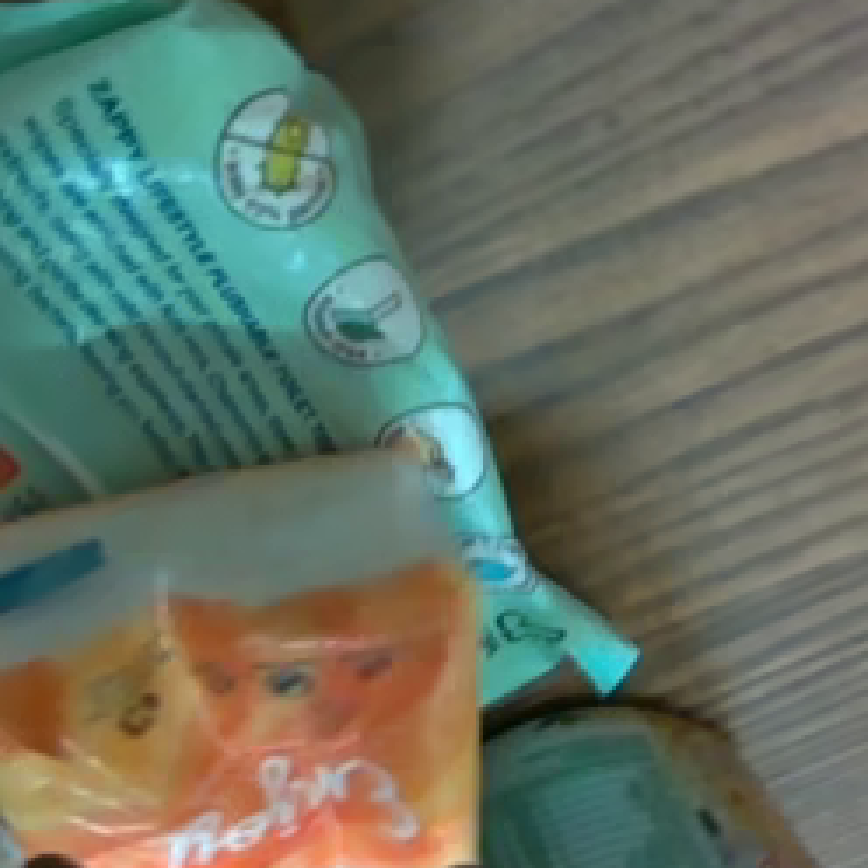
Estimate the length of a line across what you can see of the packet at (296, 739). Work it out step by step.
Real span ≈ 4.9 cm
Opposite edges: (4, 816), (475, 693)
Span in pixels = √((475 − 4)² + (816 − 693)²) = 487 px
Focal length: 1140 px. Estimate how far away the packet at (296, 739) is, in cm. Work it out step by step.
Distance = focal length × real span / span in pixels = 1140 × 4.9 / 487 = 11.5 cm
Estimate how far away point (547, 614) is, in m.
0.14
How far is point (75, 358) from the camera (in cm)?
11.2
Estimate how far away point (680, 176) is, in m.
0.14
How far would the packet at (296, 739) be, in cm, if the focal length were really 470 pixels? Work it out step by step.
Distance = focal length × real span / span in pixels = 470 × 4.9 / 487 = 4.7 cm
